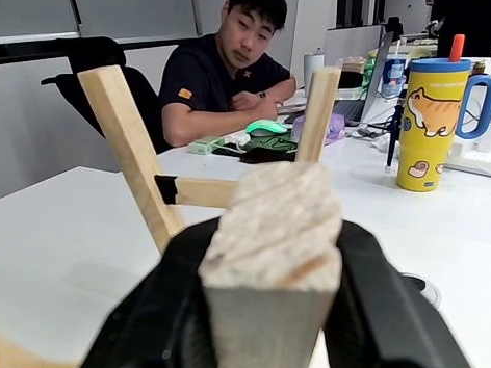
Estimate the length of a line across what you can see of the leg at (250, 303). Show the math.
True size ≈ 2.4 cm
Edges: (207, 303), (330, 305)
Size in the image = √((330 - 207)² + (305 - 303)²) = 123 px
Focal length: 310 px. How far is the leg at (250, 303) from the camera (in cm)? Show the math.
Distance from the camera = focal length × true size / size in the image = 310 × 2.4 / 123 = 6.0 cm
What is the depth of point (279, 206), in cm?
7.4
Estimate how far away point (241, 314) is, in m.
0.062
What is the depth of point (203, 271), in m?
0.062
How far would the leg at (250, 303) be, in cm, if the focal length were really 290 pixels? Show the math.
Distance from the camera = focal length × true size / size in the image = 290 × 2.4 / 123 = 5.7 cm
